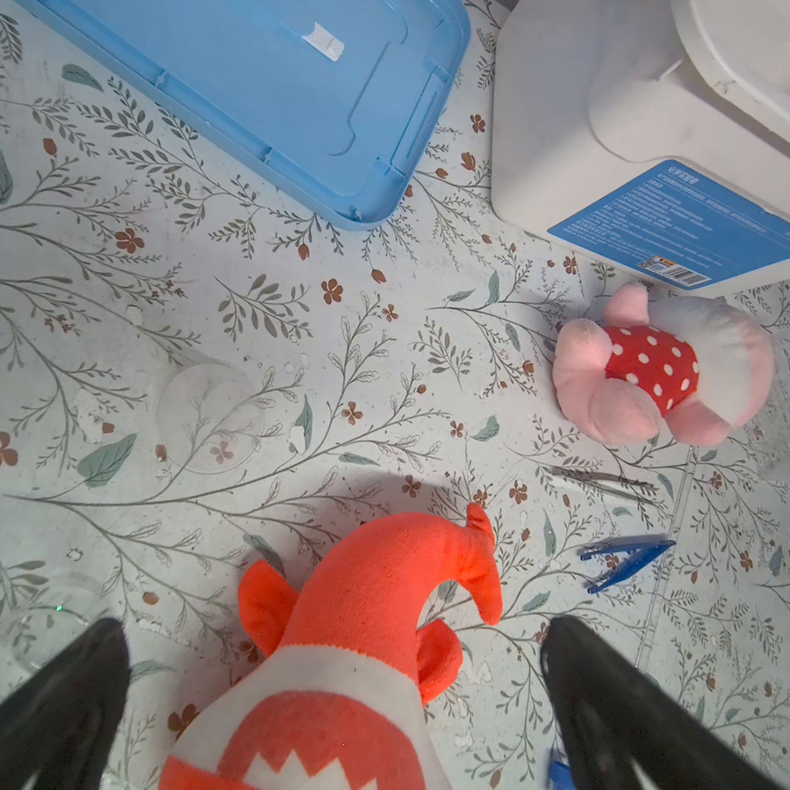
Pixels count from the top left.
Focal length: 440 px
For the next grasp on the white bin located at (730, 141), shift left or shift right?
The white bin located at (730, 141)? right.
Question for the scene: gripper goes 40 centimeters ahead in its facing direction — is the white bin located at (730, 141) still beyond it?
no
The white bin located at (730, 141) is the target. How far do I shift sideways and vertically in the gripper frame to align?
Move 228 millimeters to the right and 92 millimeters up.
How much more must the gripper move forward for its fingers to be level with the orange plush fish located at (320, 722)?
Something like 44 millimeters.
